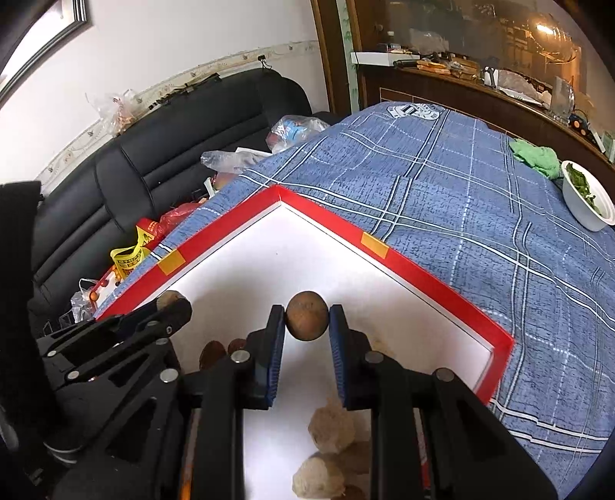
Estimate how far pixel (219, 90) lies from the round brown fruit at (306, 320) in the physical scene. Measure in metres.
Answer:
Around 1.088 metres.
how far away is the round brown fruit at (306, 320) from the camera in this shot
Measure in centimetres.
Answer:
Around 10.6 centimetres.
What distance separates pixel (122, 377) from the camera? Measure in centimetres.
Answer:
Around 6.6 centimetres.
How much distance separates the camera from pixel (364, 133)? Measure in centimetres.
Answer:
Around 34.9 centimetres.
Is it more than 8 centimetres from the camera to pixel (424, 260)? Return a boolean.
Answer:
True
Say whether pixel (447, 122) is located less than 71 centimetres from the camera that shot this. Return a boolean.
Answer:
True
